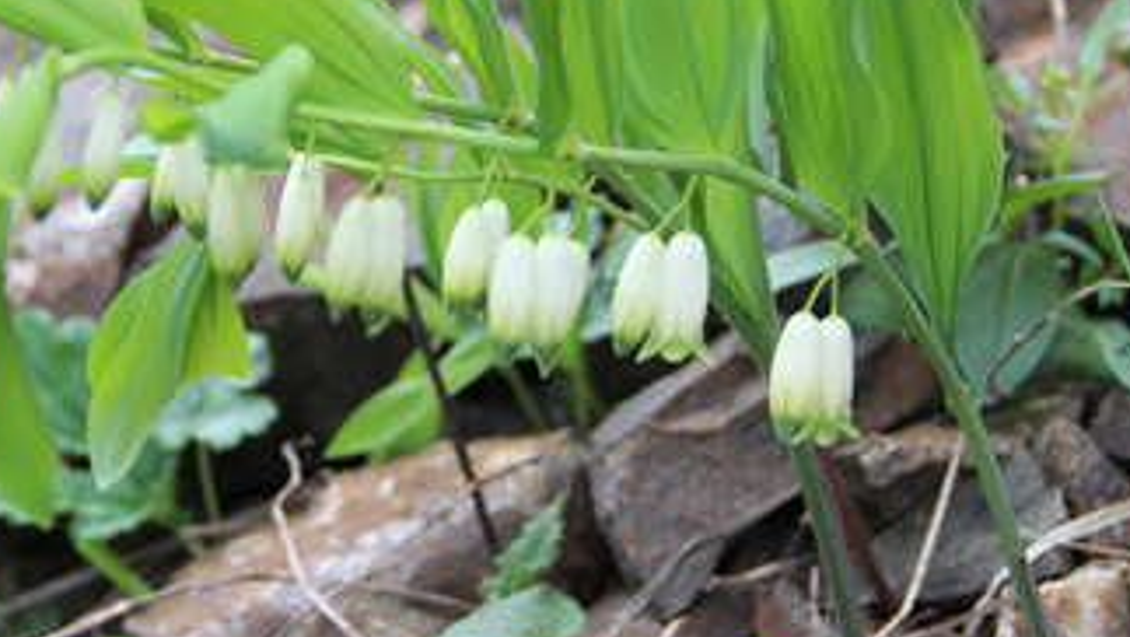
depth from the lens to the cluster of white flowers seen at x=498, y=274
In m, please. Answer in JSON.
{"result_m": 0.465}
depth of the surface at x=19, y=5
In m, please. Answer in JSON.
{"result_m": 0.429}
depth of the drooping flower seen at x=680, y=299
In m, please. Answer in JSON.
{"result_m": 0.472}
